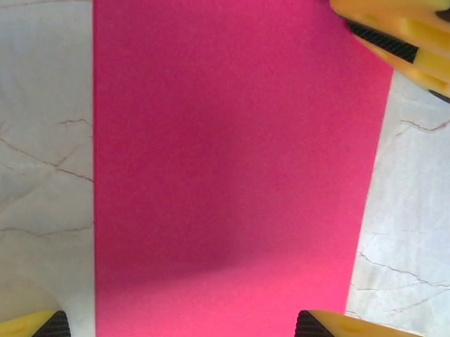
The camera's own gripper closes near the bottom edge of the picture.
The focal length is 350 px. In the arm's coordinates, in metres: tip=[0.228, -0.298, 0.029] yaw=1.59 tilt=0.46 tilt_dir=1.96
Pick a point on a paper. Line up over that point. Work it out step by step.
Paper: at (240, 98)
Spot straight below the gripper: (163, 302)
Gap right in the picture ≈ 0.023 m
Gap up in the picture ≈ 0.059 m
Picture right, in the arm's axes = (cos(yaw), sin(yaw)) = (cos(1.59), sin(1.59)) = (-0.019, 1.000)
Picture up, in the arm's axes = (-sin(yaw), cos(yaw)) = (-1.000, -0.019)
Move = gap right × picture right + gap up × picture up = 0.023 × (-0.019, 1.000) + 0.059 × (-1.000, -0.019) = (-0.059, 0.022) m
Goal = tip + move = (0.228, -0.298) + (-0.059, 0.022) = (0.169, -0.276) m
Length of the move = √((-0.059)² + 0.022²) = 0.063 m
Lined up before moving (within 0.02 m)? 0.063 ≥ 0.02, so no
